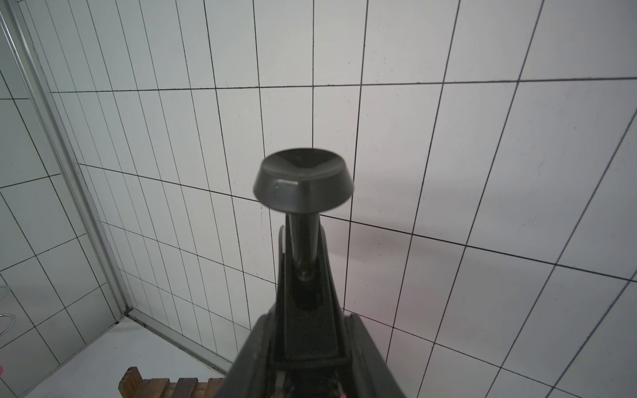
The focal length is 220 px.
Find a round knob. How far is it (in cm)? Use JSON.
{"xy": [304, 180], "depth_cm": 7.1}
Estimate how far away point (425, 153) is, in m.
0.241
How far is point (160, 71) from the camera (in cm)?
36.1
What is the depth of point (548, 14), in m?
0.173
